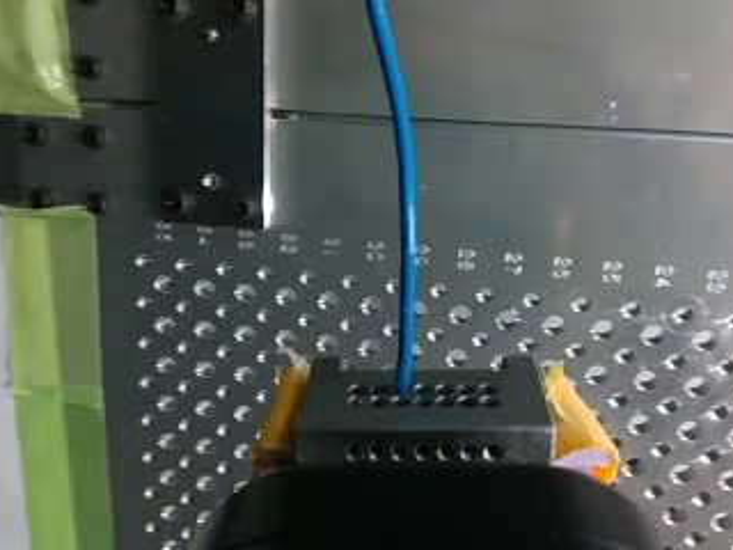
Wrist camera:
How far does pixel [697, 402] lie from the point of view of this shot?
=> approximately 279 mm
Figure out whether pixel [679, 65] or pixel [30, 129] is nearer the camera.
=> pixel [679, 65]
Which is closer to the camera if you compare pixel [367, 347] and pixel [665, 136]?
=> pixel [665, 136]
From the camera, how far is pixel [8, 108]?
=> approximately 329 mm
